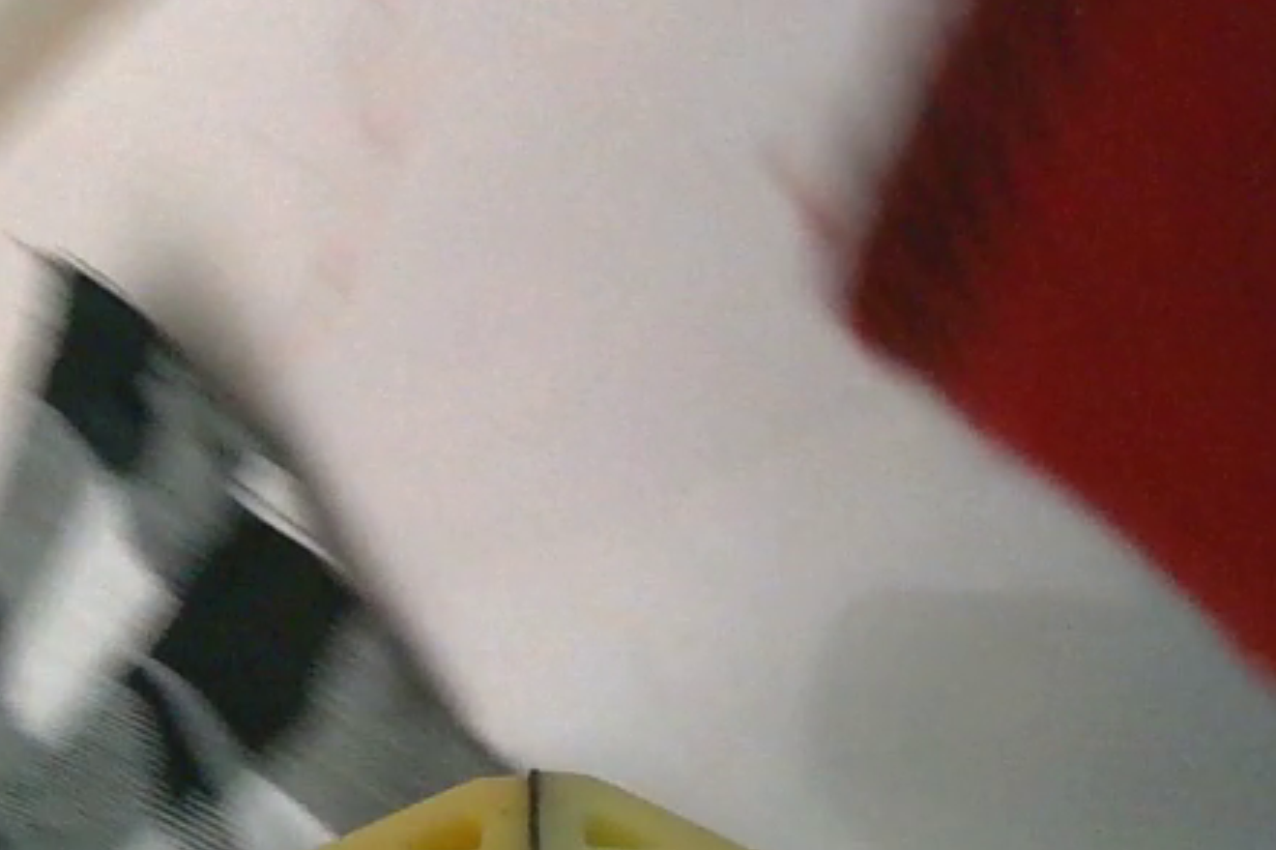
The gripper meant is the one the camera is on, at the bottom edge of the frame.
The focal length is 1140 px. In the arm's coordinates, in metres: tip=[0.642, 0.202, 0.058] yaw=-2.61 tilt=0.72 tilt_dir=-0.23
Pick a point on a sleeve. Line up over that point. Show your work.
Sleeve: at (155, 610)
Spot straight below the gripper: (723, 738)
Gap right in the image ≈ -0.095 m
Gap up in the image ≈ 0.006 m
Image right, in the arm's axes = (cos(yaw), sin(yaw)) = (cos(-2.61), sin(-2.61)) = (-0.862, -0.507)
Image up, in the arm's axes = (-sin(yaw), cos(yaw)) = (0.507, -0.862)
Move = gap right · image right + gap up · image up = -0.095 · (-0.862, -0.507) + 0.006 · (0.507, -0.862) = (0.085, 0.043) m
Target = tip + move = (0.642, 0.202) + (0.085, 0.043) = (0.727, 0.245) m
Distance to move = √(0.085² + 0.043²) = 0.095 m
Lined up before the move (within 0.02 m)? 0.095 ≥ 0.02, so no
